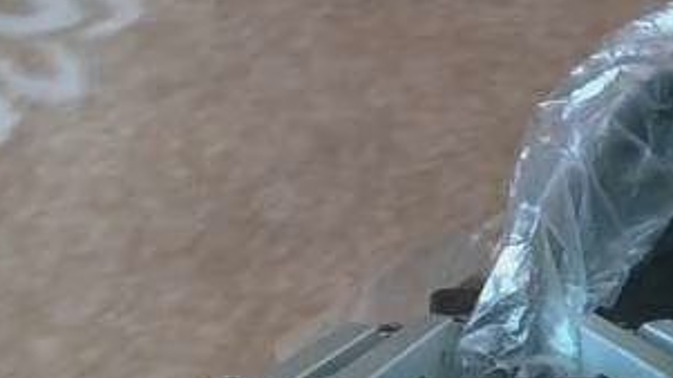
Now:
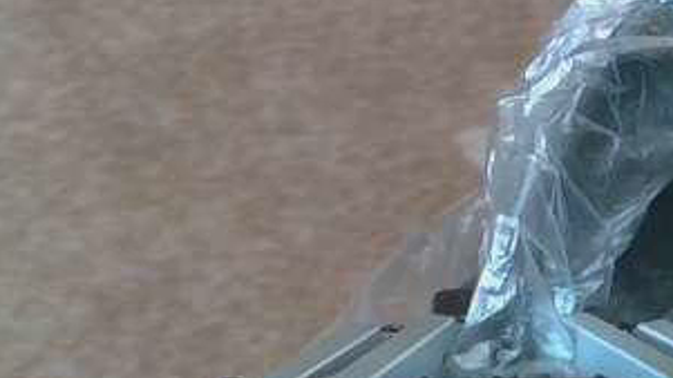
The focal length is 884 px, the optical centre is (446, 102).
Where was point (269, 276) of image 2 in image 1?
[479, 132]
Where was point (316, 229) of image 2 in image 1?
[524, 94]
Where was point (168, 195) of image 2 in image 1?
[383, 48]
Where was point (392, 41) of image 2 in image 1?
out of view
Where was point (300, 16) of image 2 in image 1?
out of view
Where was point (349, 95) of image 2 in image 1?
out of view
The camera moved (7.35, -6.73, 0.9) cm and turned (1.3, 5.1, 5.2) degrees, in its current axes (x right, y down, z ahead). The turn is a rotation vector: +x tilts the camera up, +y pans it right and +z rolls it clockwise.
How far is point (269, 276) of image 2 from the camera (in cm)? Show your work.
In image 1: (479, 132)
Lens distortion: small
Without the rotation = (479, 132) rotated by (-1.3, -5.1, -5.2) degrees = (404, 153)
Shift in x = 404 - 269 = 135 px
Pixels from centre = 404 - 446 = -42 px
Depth = (focal length * move right - pixels from centre * move ahead) / shift = (884 * 7.35 - (-42) * 0.9) / 135 = (6497.4 - (-37.8)) / 135 = 6535.2 / 135 = 48.4 cm
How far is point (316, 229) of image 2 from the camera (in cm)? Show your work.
In image 1: (524, 94)
Lens distortion: small
Without the rotation = (524, 94) rotated by (-1.3, -5.1, -5.2) degrees = (445, 111)
Shift in x = 445 - 316 = 129 px
Pixels from centre = 445 - 446 = -1 px
Depth = (focal length * move right - pixels from centre * move ahead) / shift = (884 * 7.35 - (-1) * 0.9) / 129 = (6497.4 - (-0.9)) / 129 = 6498.3 / 129 = 50.4 cm
